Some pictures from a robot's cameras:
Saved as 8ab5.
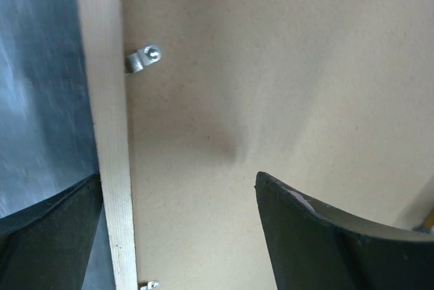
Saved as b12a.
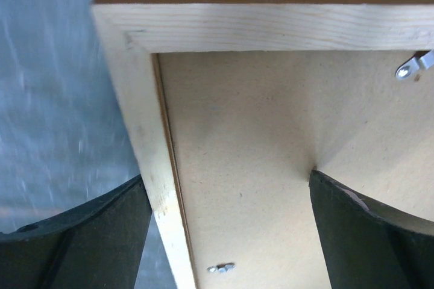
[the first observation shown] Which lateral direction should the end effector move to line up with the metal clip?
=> left
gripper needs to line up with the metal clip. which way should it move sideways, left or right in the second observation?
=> right
